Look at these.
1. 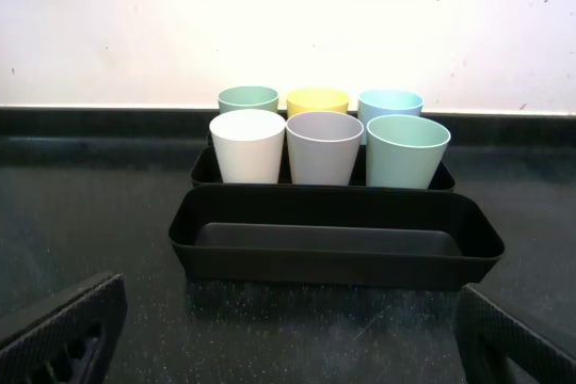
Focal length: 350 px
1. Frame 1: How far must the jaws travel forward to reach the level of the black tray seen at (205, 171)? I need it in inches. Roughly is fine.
11
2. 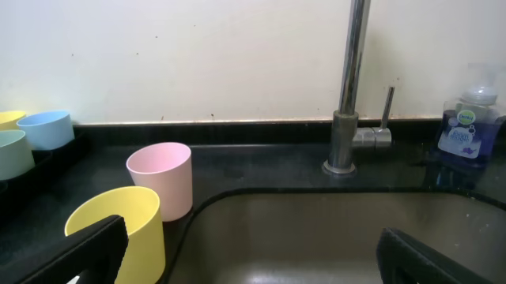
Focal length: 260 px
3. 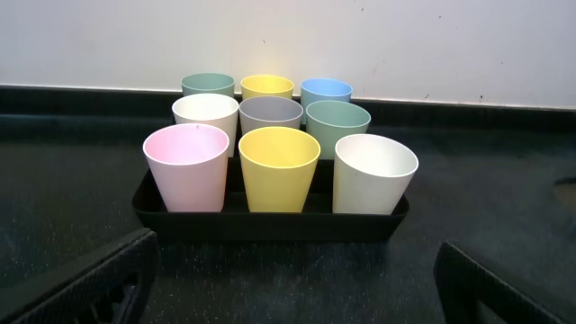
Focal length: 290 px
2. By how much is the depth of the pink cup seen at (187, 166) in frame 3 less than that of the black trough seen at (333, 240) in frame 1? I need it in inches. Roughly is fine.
4
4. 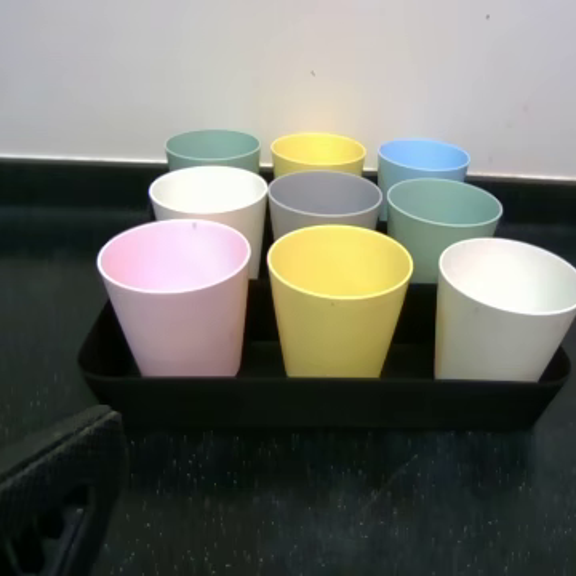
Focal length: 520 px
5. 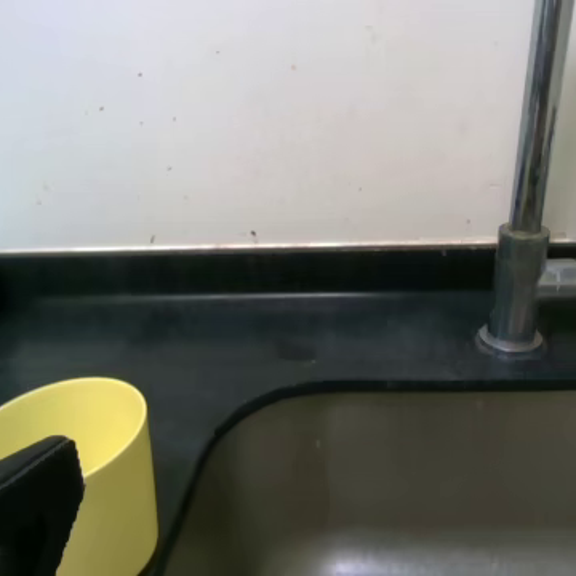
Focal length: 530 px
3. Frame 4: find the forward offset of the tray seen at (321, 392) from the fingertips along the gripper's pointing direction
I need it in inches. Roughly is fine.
6
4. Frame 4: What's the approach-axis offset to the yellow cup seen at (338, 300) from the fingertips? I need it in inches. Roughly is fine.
6
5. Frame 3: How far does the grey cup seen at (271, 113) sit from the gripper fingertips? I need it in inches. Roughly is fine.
11
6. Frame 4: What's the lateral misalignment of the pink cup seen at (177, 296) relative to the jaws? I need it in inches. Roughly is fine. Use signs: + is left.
+3
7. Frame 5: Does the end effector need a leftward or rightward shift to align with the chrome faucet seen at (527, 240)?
right
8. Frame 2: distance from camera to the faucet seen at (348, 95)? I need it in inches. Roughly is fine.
14
